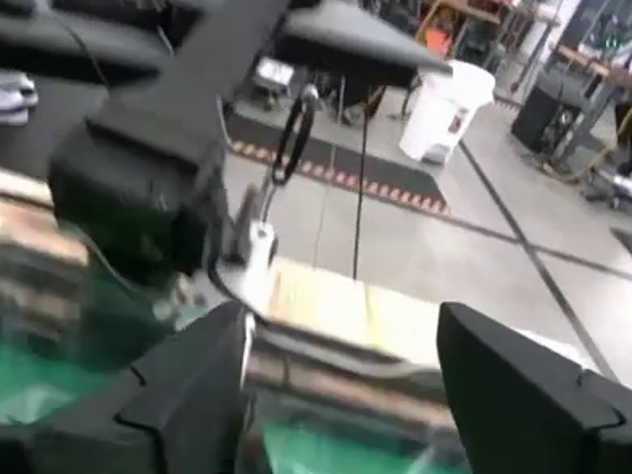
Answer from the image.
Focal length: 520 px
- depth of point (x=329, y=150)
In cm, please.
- approximately 302.6 centimeters
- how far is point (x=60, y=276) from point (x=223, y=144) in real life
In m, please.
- approximately 0.148 meters
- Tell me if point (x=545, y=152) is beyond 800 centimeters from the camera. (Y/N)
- N
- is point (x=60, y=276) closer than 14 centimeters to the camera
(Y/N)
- N
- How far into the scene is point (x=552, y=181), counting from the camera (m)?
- approximately 4.108 meters
